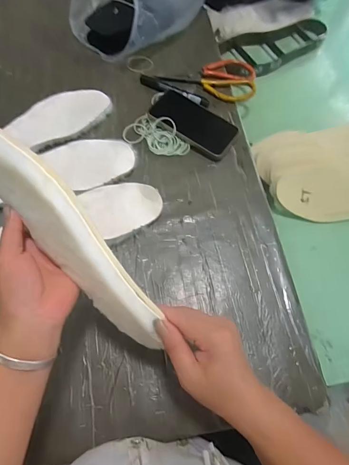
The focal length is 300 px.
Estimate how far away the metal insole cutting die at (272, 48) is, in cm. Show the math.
Opposite edges: (220, 53), (326, 28)
Actual size across the line of sight: about 25.6 cm
Size in pixels = sqrt((326 - 220)^2 + (53 - 28)^2) = 109 px
Depth = focal length * actual size / size in pixels = 300 * 25.6 / 109 = 70.5 cm
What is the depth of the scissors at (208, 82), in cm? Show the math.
Opposite edges: (168, 80), (255, 80)
Actual size across the line of sight: about 17.1 cm
Size in pixels = 255 - 168 = 87 px
Depth = focal length * actual size / size in pixels = 300 * 17.1 / 87 = 59.0 cm
